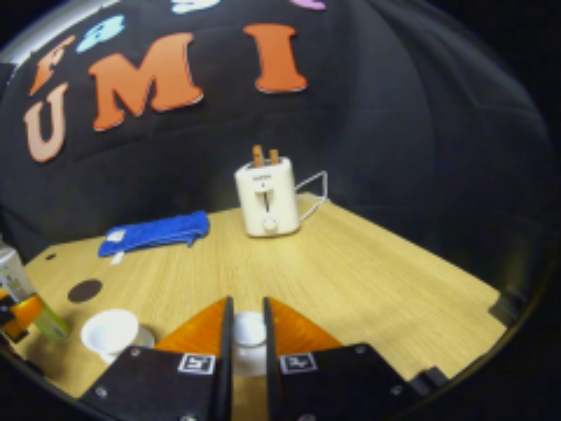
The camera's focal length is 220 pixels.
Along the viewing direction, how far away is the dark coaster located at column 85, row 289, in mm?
approx. 271 mm
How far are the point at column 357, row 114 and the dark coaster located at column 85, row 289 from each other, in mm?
approx. 920 mm
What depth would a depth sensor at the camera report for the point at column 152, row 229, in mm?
approx. 519 mm
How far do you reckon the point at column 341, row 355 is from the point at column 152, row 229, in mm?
approx. 599 mm
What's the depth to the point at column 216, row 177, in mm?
approx. 633 mm
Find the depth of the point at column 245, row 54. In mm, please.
approx. 469 mm
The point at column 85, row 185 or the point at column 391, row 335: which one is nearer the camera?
the point at column 391, row 335
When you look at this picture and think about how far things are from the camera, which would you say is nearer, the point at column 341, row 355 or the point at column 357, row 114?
the point at column 341, row 355
